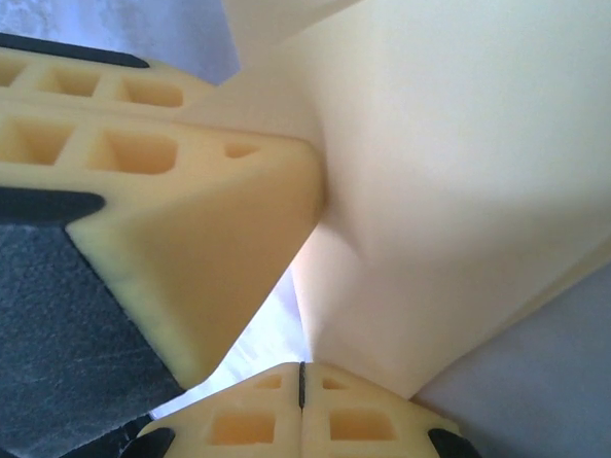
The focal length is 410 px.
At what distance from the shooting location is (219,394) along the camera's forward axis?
0.075 meters

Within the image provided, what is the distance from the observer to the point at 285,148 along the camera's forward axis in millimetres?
63

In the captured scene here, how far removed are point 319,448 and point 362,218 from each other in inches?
1.42

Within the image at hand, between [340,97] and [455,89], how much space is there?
0.018 metres

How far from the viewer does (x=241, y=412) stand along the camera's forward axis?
70 millimetres

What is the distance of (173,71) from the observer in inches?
2.99

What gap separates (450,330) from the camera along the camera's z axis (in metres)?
0.063

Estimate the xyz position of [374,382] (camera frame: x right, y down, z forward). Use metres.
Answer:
(0.014, 0.031, 0.082)

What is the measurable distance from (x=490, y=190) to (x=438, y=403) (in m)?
0.040

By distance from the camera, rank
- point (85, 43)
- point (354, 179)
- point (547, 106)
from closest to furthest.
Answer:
point (547, 106) < point (354, 179) < point (85, 43)

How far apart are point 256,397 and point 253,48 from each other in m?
0.064

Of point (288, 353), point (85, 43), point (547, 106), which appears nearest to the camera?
point (547, 106)

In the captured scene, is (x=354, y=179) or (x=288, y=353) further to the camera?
(x=288, y=353)

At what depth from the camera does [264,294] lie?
6.7cm

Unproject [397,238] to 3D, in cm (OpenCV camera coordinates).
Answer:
(1.5, 0.1, 6.5)

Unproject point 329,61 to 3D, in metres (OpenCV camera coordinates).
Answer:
(0.004, -0.025, 0.061)

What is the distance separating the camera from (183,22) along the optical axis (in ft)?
0.309

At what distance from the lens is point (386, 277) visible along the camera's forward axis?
0.228ft

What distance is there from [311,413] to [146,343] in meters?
0.031

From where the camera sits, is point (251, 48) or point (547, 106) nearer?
point (547, 106)

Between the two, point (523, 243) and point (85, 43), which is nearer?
point (523, 243)

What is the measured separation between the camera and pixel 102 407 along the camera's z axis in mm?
60

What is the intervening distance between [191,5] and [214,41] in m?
0.011
